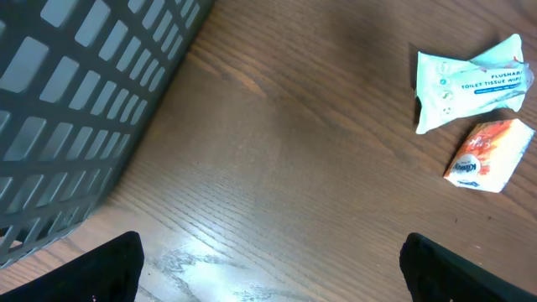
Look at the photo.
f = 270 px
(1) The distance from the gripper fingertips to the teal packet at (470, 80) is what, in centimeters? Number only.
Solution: 29.3
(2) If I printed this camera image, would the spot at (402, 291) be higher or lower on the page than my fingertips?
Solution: lower
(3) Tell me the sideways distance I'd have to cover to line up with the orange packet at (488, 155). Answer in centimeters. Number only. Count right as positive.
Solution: +21.6
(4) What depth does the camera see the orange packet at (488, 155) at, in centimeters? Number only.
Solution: 26.7
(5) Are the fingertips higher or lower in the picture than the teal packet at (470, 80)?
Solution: lower
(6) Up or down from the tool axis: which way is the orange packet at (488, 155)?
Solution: down
